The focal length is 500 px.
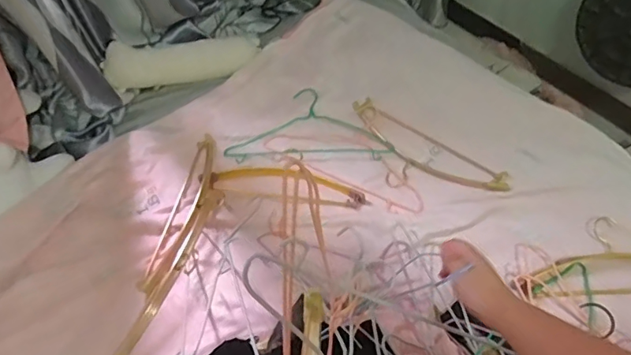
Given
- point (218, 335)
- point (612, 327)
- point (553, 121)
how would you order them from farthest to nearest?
point (553, 121) > point (218, 335) > point (612, 327)

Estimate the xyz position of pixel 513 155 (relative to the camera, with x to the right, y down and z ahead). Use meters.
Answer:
(0.406, -0.044, 1.023)

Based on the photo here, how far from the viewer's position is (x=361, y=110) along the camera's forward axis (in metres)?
1.14

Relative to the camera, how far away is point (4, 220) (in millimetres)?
1036

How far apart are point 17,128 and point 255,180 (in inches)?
19.72

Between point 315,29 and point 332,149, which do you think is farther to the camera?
point 315,29

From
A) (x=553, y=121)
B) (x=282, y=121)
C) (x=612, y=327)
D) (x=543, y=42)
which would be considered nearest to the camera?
(x=612, y=327)

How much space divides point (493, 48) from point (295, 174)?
3.174ft

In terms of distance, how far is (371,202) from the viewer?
3.359 feet

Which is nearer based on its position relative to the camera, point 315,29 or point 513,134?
point 513,134

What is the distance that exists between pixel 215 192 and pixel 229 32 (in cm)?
48.7

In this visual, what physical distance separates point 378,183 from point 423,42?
37.7cm

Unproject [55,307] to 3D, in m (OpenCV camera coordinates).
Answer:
(-0.505, 0.252, 0.971)

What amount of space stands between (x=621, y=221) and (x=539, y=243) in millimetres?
143

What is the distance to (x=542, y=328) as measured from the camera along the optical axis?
467 mm

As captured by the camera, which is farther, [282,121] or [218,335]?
[282,121]

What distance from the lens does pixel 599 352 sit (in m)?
0.42

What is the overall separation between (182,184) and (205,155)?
0.272 feet

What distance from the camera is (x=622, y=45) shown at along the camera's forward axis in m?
1.30

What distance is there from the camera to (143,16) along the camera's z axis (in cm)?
125.0

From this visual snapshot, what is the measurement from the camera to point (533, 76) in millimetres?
1560

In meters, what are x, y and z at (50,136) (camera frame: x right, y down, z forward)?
(-0.605, -0.095, 1.143)

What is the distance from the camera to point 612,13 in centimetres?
127.5
